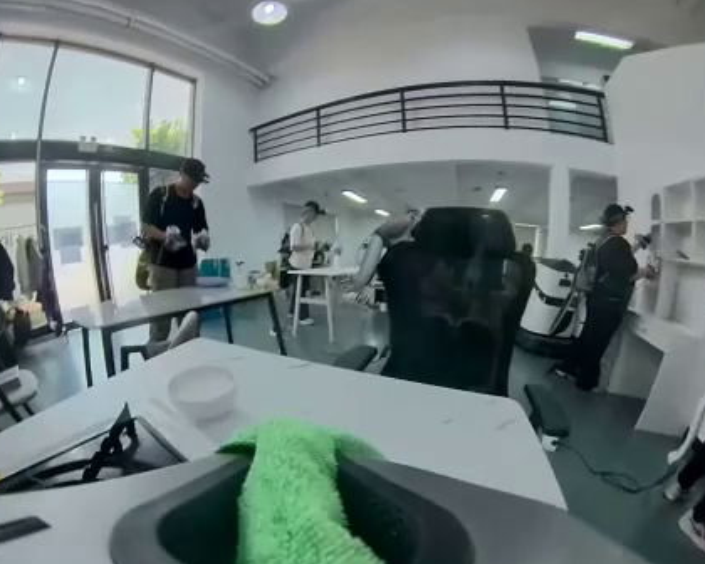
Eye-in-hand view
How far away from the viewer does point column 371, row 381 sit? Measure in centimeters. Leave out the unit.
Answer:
43.1
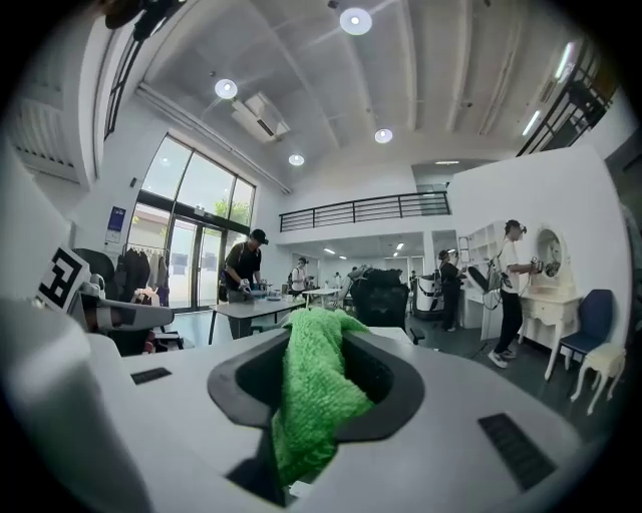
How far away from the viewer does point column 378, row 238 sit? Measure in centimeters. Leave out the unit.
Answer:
482.9
